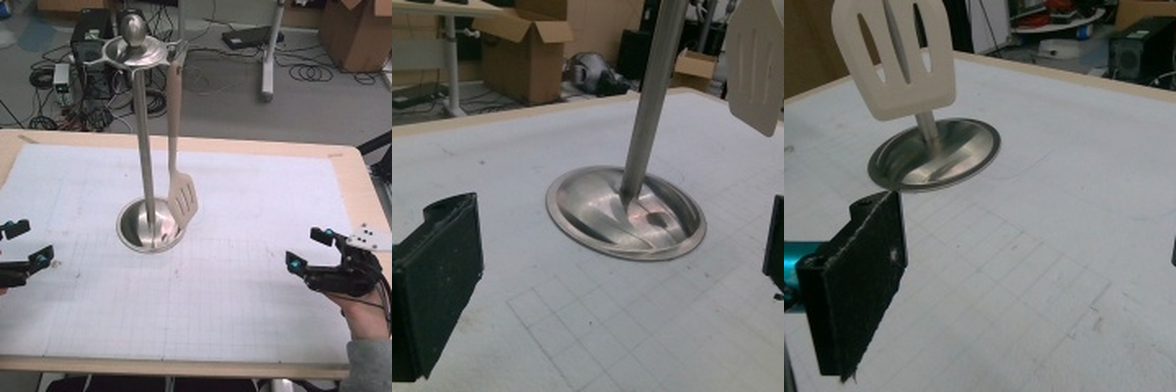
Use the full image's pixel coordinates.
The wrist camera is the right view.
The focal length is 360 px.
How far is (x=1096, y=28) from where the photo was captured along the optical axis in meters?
3.003

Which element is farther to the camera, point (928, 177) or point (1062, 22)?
point (1062, 22)

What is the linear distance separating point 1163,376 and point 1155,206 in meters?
0.135

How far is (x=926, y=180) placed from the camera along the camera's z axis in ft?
1.151

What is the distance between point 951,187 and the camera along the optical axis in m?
0.341

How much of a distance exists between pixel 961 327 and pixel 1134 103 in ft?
1.092

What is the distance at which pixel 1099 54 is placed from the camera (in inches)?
97.69

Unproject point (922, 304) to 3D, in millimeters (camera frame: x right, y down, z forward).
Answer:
(-38, 73, 240)

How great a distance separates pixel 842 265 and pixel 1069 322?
0.173 m

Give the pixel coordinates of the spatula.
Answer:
(896, 62)

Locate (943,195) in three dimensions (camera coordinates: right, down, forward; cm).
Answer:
(-3.3, -0.1, 33.3)

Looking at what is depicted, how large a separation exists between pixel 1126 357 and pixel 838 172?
0.337m

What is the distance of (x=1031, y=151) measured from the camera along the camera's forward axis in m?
0.367

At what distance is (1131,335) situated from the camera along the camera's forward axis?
0.643 ft

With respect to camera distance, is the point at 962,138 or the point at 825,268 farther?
the point at 962,138

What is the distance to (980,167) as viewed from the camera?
352mm

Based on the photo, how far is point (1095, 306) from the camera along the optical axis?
215 millimetres

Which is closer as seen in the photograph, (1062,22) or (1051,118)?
(1051,118)
